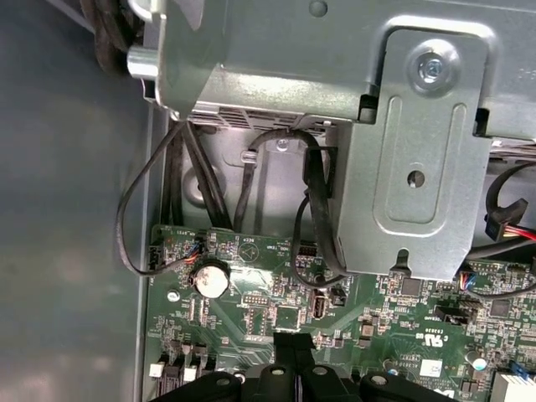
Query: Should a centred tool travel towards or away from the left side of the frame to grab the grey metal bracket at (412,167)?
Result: Away from.
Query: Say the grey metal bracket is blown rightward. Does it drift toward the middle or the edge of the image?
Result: The edge.
